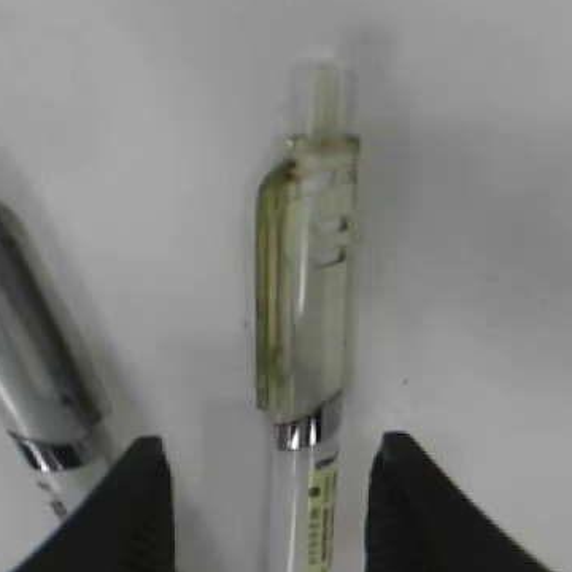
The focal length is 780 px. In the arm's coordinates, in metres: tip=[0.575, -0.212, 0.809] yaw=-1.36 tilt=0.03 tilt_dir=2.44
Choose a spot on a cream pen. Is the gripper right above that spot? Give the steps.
Cream pen: at (302, 421)
Where the gripper would land: (266, 412)
Offset right in the image ≈ 0.006 m
Offset up in the image ≈ -0.001 m
Image right, in the arm's axes = (cos(yaw), sin(yaw)) = (cos(-1.36), sin(-1.36)) = (0.209, -0.978)
Image up, in the arm's axes = (-sin(yaw), cos(yaw)) = (0.978, 0.209)
Move = offset right × image right + offset up × image up = 0.006 × (0.209, -0.978) + (-0.001) × (0.978, 0.209) = (0.000, -0.006) m
New position = tip + move = (0.575, -0.212) + (0.000, -0.006) = (0.575, -0.218) m
Length of the move = √(0.000² + (-0.006)²) = 0.006 m
Lined up (within 0.02 m)? 0.006 < 0.02, so yes
